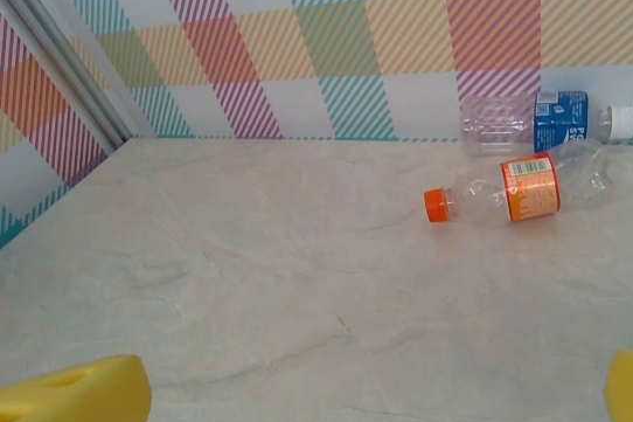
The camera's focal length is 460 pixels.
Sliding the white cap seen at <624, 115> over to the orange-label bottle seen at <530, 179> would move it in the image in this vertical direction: down.
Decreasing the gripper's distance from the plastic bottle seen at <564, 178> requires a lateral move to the right.
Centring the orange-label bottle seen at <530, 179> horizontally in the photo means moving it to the left.
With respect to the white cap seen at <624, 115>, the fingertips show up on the left side of the frame.
